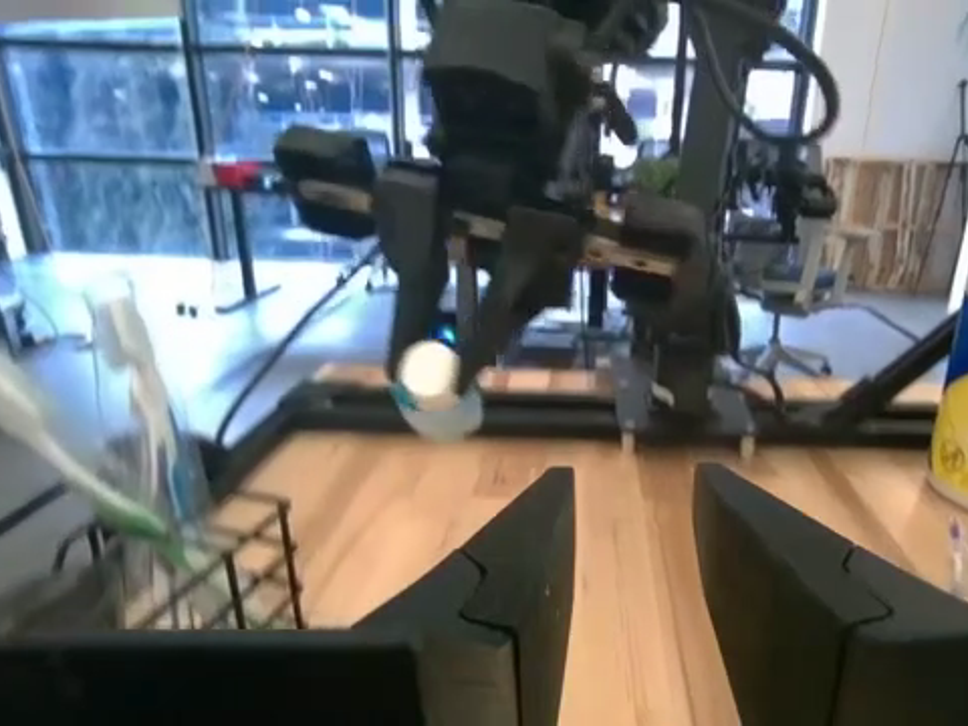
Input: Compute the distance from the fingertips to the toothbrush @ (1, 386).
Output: That's about 24.3 centimetres.
